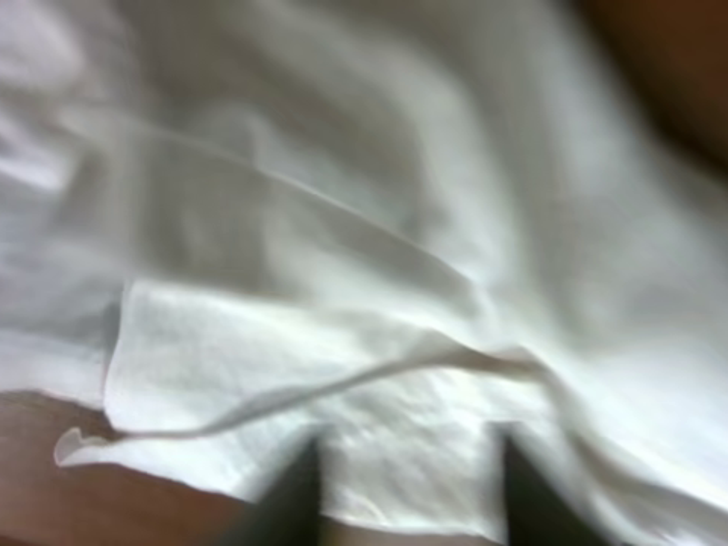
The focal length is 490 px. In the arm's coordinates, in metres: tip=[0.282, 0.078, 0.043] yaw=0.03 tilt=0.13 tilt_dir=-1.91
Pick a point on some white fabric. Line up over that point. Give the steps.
White fabric: pixel (392, 205)
Spot straight below the gripper: (422, 284)
Offset right in the image ≈ -0.009 m
Offset up in the image ≈ 0.025 m
Image right, in the arm's axes = (cos(yaw), sin(yaw)) = (cos(0.03), sin(0.03)) = (1.000, 0.030)
Image up, in the arm's axes = (-sin(yaw), cos(yaw)) = (-0.030, 1.000)
Move = offset right × image right + offset up × image up = -0.009 × (1.000, 0.030) + 0.025 × (-0.030, 1.000) = (-0.010, 0.025) m
Target = tip + move = (0.282, 0.078) + (-0.010, 0.025) = (0.272, 0.103) m
Distance to move = √((-0.010)² + 0.025²) = 0.027 m
Lined up already (within 0.02 m)? 0.027 ≥ 0.02, so no
